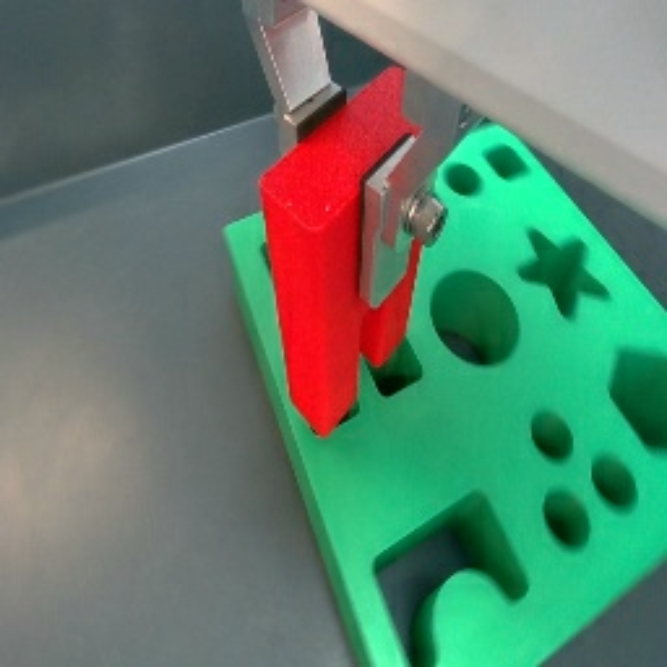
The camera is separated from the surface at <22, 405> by 256 mm.
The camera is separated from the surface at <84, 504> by 232 mm.
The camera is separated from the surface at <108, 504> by 232 mm.
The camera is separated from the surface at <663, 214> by 61 mm.
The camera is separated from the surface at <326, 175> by 119 mm.
